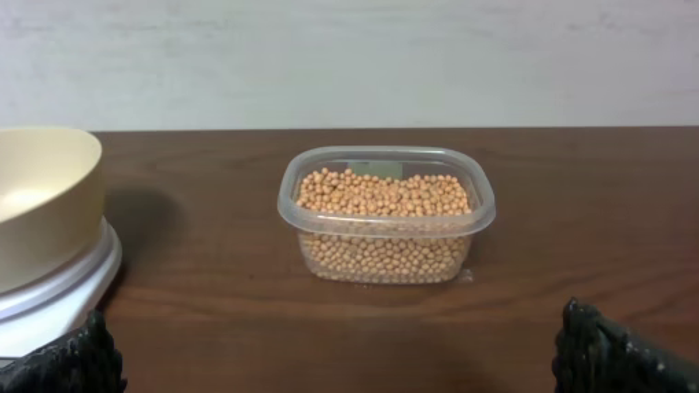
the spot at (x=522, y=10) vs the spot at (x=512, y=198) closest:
spot at (x=512, y=198)
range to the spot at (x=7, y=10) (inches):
20.7
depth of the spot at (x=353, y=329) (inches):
12.4
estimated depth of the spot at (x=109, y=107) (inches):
23.4
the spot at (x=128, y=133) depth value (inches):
24.2
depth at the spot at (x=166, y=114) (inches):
23.7
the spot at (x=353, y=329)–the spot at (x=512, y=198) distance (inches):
9.4
